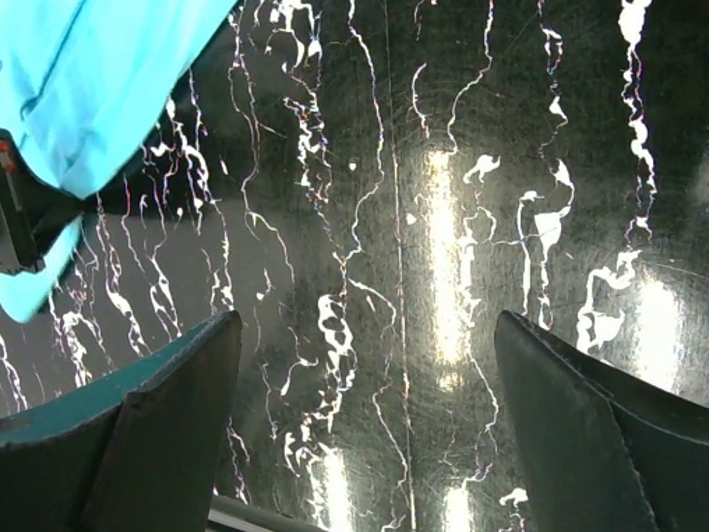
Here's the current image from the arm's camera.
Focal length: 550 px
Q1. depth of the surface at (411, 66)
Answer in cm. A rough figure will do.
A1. 30 centimeters

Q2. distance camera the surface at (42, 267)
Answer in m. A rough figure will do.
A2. 0.39 meters

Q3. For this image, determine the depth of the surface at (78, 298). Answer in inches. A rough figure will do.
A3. 20 inches

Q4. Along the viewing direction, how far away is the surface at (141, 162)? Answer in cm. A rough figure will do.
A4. 42 centimeters

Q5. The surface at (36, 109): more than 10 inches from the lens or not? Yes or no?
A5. yes

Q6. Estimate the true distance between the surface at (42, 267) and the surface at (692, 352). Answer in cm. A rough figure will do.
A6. 42 centimeters

